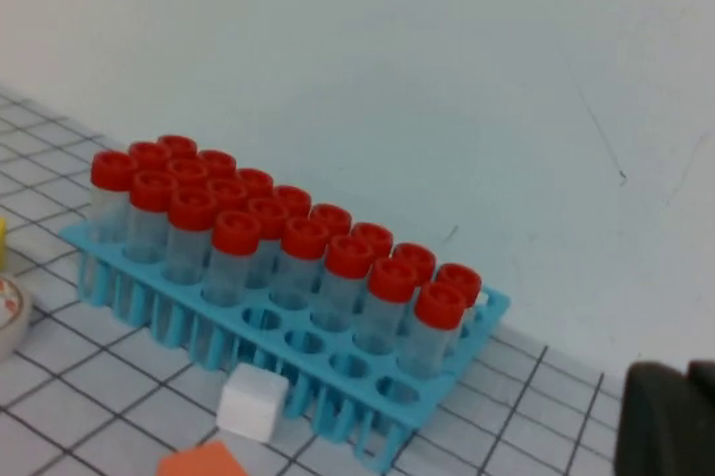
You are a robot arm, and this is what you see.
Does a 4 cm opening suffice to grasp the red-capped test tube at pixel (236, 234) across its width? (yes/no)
Yes
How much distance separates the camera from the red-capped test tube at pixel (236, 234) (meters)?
0.464
